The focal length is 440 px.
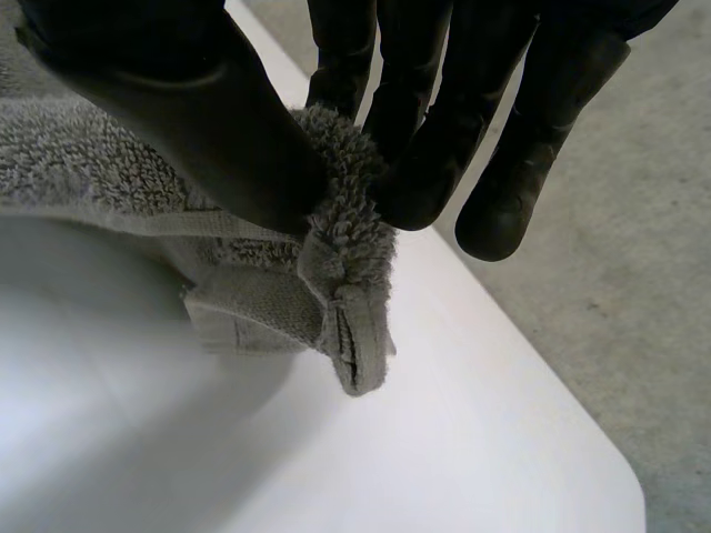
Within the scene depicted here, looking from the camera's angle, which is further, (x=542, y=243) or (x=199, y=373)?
(x=542, y=243)

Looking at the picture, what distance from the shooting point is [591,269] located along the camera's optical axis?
0.597 meters

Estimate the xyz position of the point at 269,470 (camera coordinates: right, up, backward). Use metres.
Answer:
(-0.052, -0.133, -0.278)

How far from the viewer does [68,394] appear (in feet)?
0.773

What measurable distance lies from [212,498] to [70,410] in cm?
9.1

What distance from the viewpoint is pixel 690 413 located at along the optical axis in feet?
1.873

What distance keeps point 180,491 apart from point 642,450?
0.642 m

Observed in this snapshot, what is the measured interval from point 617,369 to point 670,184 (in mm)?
257

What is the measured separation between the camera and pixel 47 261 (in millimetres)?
275

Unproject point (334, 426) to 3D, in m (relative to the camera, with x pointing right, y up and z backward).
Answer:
(-0.013, -0.124, -0.331)

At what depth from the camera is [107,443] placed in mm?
232

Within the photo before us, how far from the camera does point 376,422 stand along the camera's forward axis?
359 mm

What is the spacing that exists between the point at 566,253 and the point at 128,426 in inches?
22.47

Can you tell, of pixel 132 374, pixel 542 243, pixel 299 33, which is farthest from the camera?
pixel 299 33

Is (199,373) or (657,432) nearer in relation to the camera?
(199,373)

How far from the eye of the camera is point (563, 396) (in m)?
0.618

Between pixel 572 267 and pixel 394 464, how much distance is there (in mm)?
412

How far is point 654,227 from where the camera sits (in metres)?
0.547

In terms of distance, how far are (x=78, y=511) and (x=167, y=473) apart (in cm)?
4.4

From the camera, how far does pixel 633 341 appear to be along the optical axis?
58.9cm

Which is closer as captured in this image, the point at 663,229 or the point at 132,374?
the point at 132,374

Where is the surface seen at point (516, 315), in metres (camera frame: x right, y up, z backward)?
(0.251, -0.081, -0.666)

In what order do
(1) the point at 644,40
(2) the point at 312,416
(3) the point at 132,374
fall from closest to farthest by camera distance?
1. (3) the point at 132,374
2. (2) the point at 312,416
3. (1) the point at 644,40
